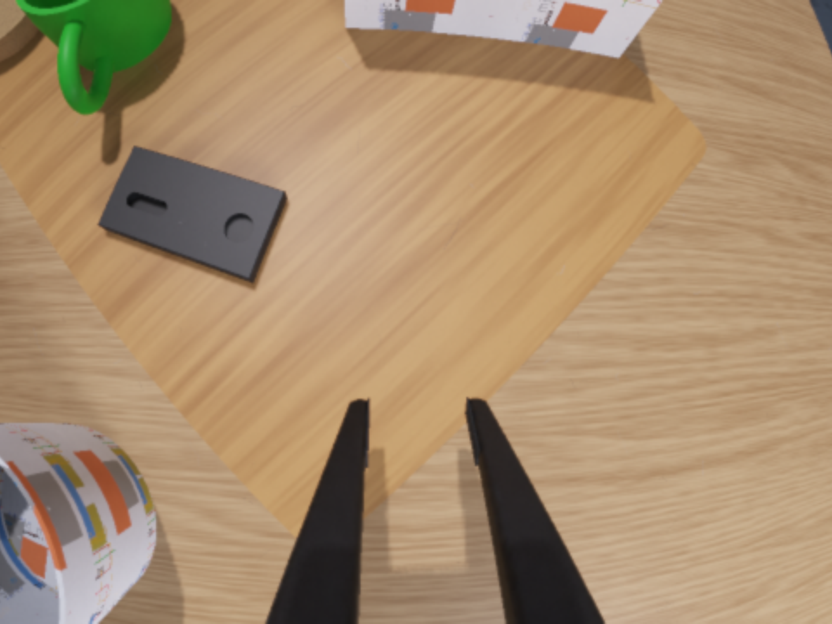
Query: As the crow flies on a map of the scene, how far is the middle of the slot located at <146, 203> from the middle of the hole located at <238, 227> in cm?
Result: ~4.6 cm.
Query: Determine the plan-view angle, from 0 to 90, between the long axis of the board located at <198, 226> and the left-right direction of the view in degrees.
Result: ~19 deg.
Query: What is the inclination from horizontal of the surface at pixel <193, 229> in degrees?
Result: ~0 deg.
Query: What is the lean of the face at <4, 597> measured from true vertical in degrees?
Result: ~3 deg.
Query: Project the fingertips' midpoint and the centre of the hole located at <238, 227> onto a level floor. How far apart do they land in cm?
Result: ~10.0 cm.
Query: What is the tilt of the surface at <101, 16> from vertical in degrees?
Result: ~2 deg.
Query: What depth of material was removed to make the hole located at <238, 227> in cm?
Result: ~0.4 cm.
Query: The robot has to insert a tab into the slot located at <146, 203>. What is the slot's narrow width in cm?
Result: ~0.7 cm.
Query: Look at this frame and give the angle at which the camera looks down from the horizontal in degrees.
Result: ~80 deg.
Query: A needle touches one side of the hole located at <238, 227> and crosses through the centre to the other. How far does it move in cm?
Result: ~1.3 cm.
